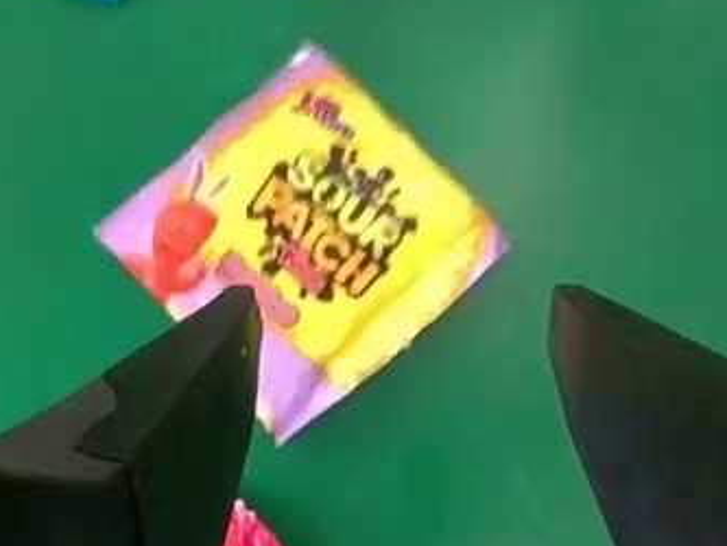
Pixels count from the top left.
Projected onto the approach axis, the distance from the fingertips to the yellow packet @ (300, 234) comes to 2.9 in.
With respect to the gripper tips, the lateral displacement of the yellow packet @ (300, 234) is 0.9 in to the left.
